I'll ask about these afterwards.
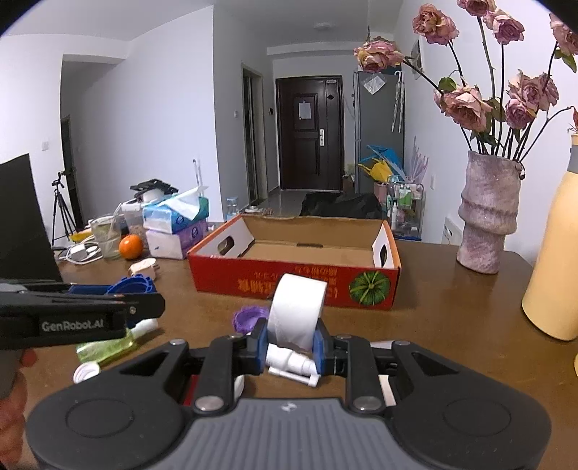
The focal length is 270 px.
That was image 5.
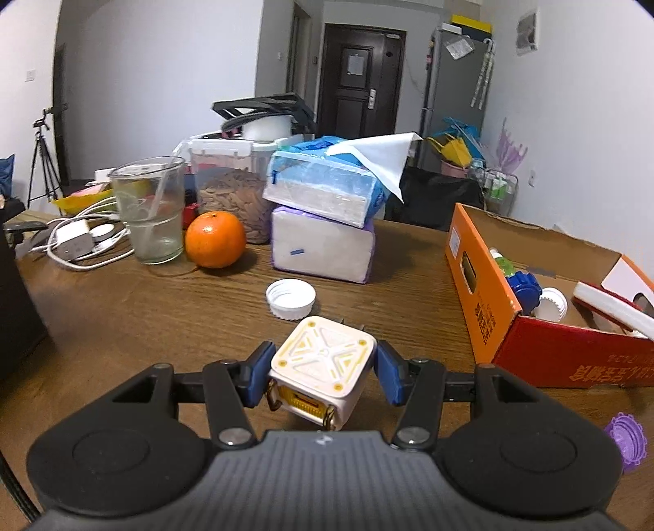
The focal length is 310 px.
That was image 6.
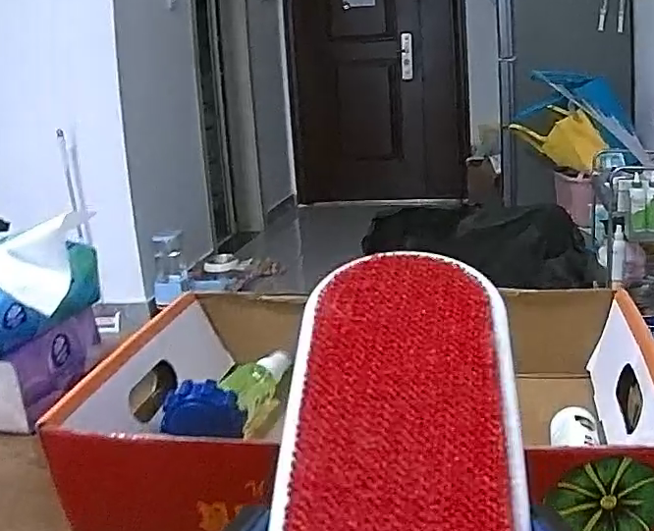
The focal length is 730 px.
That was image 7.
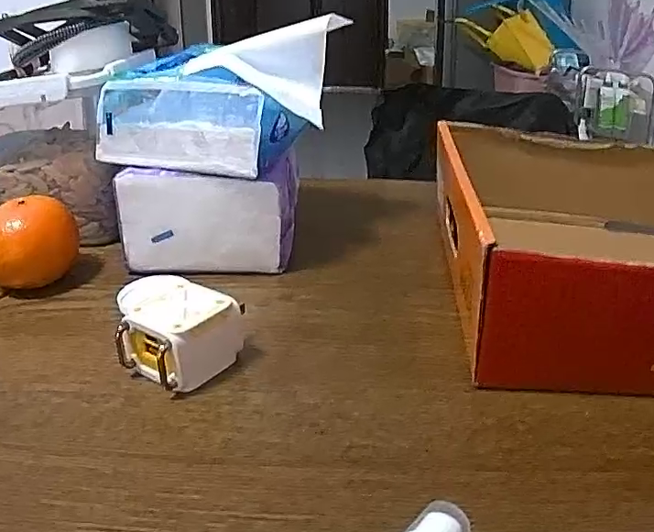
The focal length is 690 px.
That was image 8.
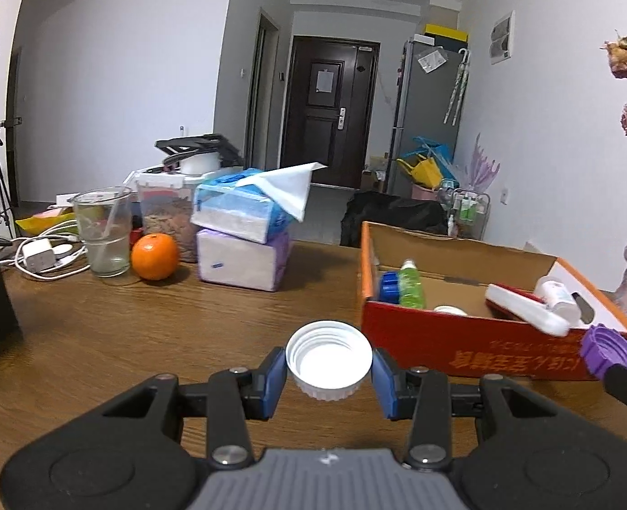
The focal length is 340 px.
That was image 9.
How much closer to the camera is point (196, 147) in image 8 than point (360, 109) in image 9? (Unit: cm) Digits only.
393.8

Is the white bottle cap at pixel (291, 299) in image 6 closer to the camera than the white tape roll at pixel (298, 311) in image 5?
no

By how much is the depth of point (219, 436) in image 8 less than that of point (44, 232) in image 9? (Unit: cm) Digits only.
16.5

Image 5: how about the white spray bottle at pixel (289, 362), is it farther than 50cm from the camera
no

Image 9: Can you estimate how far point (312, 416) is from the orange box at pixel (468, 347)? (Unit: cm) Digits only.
15.0

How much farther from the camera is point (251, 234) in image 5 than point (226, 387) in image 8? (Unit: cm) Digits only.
31.9

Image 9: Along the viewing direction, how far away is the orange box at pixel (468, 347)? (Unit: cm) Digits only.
27.2

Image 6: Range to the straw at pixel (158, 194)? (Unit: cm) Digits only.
27.5

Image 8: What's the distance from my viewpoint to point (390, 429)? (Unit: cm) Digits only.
28.6

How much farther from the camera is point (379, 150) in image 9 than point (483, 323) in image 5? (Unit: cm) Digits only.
417.0

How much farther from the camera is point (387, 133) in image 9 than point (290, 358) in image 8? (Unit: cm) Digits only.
406.7

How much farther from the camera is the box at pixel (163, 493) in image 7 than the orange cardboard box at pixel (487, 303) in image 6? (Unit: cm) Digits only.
13.4

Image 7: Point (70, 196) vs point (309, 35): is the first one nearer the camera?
yes

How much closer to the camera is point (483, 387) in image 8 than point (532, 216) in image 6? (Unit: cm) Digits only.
110.9

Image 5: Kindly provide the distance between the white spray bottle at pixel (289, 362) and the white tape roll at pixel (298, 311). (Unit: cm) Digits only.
16.8

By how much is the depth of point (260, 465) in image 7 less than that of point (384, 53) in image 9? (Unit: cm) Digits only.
361.8

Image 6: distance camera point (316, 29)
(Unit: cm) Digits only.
319.8

